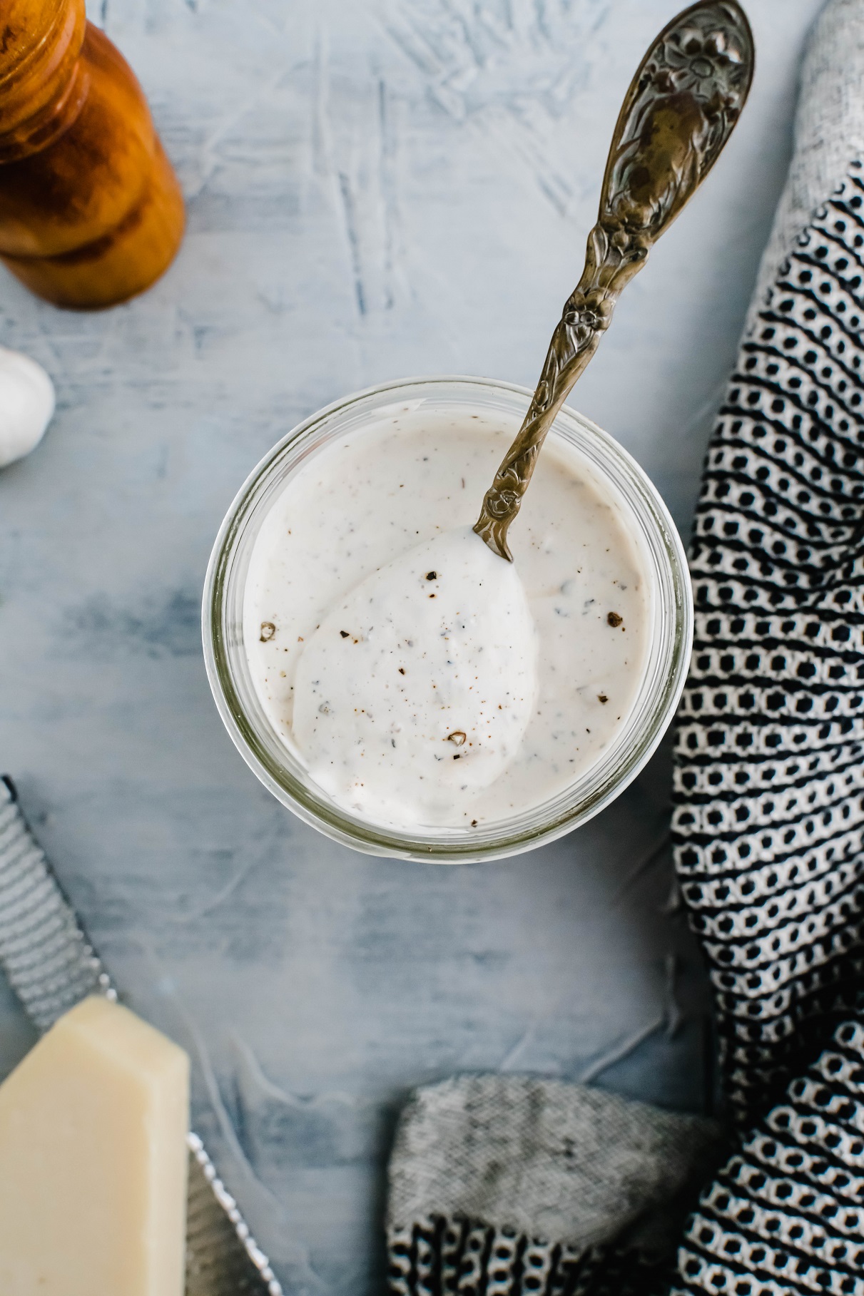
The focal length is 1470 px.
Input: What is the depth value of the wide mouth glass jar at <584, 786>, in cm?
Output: about 27 centimetres
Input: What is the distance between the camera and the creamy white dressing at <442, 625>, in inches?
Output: about 10 inches
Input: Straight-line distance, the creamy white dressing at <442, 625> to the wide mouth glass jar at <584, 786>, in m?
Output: about 0.04 metres
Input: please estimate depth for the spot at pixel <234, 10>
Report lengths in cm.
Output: about 31 centimetres
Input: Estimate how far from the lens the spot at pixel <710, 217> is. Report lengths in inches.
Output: about 12 inches
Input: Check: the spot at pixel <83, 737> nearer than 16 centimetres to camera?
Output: no
